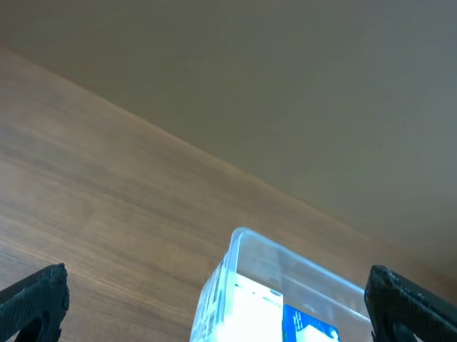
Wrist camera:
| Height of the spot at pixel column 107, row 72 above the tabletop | 5.3 cm |
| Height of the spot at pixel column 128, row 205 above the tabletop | 0.0 cm |
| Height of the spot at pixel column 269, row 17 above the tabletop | 27.7 cm |
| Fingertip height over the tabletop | 21.8 cm |
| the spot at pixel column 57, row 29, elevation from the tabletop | 8.1 cm |
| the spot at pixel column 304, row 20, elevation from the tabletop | 30.2 cm |
